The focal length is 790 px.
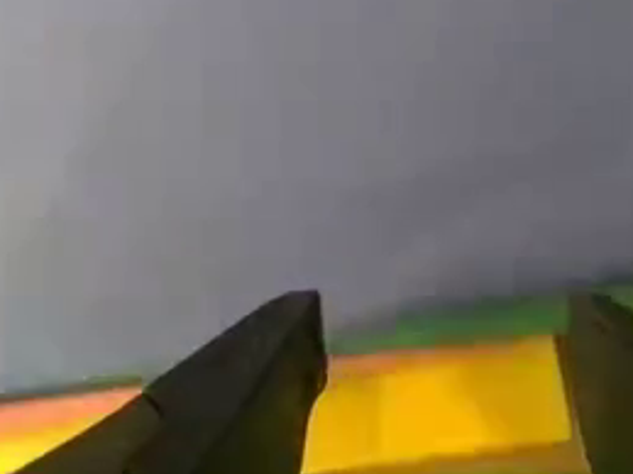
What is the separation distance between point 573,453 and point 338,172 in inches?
2.22

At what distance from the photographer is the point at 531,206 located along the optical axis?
12.3cm

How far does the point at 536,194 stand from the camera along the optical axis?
0.402ft

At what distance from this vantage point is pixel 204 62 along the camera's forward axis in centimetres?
13.2

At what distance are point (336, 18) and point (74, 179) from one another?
0.170ft

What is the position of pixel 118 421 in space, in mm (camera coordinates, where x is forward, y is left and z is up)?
(70, 17, -16)

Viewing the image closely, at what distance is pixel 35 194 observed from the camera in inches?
5.41

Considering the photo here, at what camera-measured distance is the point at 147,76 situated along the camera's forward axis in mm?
134

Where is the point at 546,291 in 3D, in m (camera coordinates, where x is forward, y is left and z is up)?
(0.122, -0.036, -0.008)

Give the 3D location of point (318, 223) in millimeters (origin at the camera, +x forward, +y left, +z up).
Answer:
(129, -1, 2)

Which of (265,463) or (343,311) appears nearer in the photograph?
(265,463)

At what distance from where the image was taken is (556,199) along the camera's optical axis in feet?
0.40

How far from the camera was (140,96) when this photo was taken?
0.13 meters

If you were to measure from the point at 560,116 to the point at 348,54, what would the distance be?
0.117ft

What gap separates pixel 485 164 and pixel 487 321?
2.5cm

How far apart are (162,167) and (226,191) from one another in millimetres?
12

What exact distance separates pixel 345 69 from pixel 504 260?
0.131 feet

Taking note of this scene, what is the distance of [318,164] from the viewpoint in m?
0.13

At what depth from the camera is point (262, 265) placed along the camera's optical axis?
13.1cm

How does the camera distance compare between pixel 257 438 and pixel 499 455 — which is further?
pixel 499 455
